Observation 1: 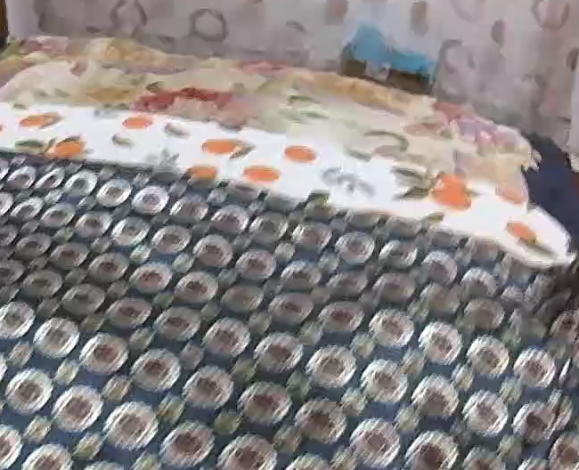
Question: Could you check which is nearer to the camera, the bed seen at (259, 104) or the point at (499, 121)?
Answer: the bed seen at (259, 104)

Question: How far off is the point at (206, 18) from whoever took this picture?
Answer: 199.5 cm

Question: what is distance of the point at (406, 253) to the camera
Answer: 24.6 cm

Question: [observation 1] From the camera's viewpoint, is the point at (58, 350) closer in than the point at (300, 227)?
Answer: yes

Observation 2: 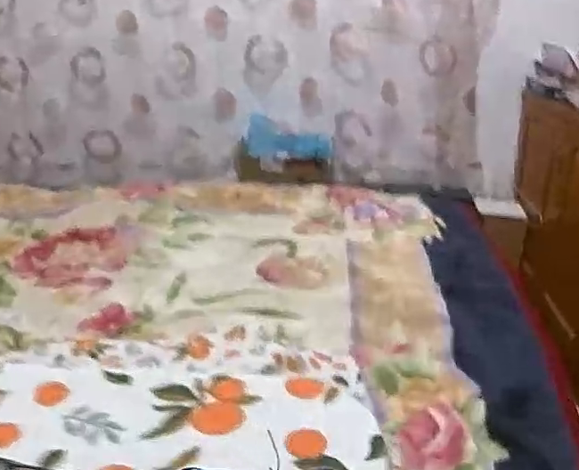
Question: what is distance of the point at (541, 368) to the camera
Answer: 75.0 cm

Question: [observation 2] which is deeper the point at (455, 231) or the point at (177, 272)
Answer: the point at (455, 231)

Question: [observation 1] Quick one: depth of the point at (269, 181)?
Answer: 31.8 cm

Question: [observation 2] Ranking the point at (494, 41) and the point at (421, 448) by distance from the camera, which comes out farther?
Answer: the point at (494, 41)

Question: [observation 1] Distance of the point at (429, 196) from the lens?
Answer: 33.3 cm

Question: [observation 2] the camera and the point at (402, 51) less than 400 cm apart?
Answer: yes

